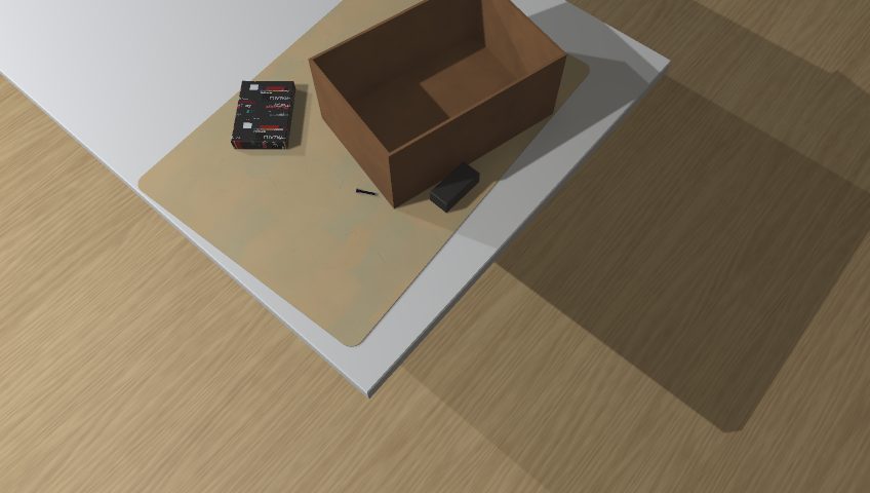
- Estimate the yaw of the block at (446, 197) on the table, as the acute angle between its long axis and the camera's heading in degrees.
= 43
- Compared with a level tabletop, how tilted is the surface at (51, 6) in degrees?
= 0
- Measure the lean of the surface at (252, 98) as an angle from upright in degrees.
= 90
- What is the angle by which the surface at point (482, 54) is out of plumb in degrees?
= 89
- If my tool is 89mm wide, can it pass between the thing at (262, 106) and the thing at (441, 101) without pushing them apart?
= no
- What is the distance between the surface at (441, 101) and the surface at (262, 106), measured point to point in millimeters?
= 275
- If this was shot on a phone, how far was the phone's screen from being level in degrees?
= 28
